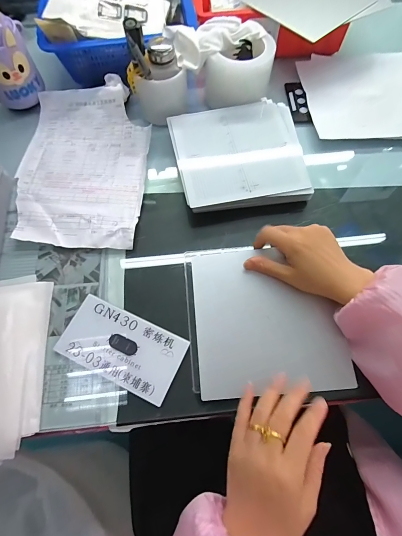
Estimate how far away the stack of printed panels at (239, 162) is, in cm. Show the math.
Edges: (177, 170), (301, 146)
Actual span ≈ 20.0 cm
Apparent span = √((301 − 177)² + (170 − 146)²) = 126 px
Focal length ≈ 280 px
Depth = focal length × actual span / apparent span = 280 × 20.0 / 126 = 44.4 cm
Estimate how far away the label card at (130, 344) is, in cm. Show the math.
Edges: (69, 322), (175, 375)
Actual span ≈ 14.7 cm
Apparent span = √((175 − 69)² + (375 − 322)²) = 119 px
Depth = focal length × actual span / apparent span = 280 × 14.7 / 119 = 34.6 cm
